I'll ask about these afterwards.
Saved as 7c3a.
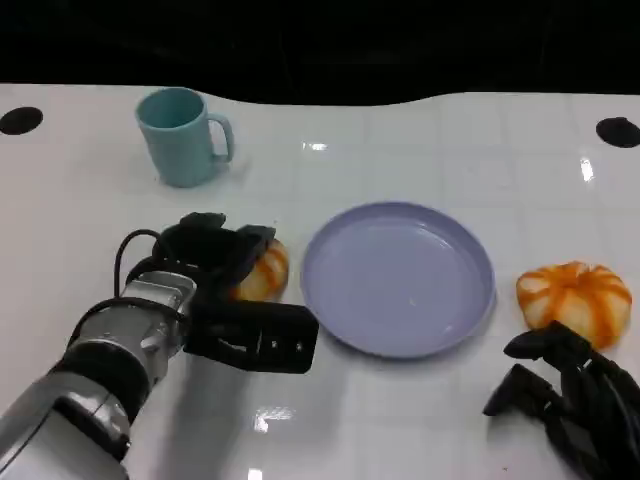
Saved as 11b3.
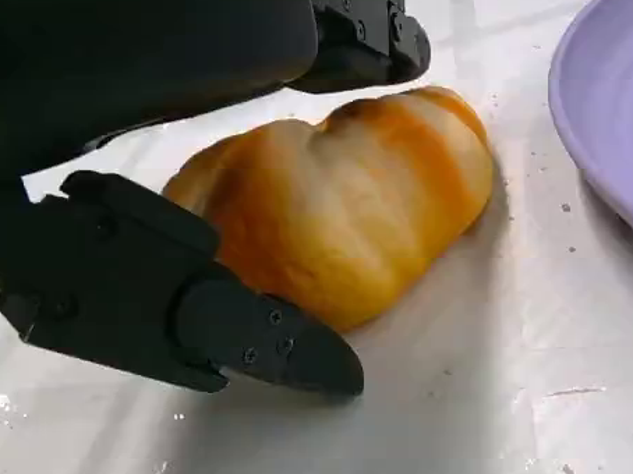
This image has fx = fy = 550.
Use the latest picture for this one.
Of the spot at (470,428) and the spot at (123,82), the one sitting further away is the spot at (470,428).
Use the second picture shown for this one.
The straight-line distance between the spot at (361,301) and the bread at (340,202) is 2.5 centimeters.
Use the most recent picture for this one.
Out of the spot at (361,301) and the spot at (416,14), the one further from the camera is the spot at (416,14).
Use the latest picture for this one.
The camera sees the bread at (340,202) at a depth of 13.4 centimeters.
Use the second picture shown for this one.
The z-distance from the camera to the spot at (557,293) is 13.4 centimeters.
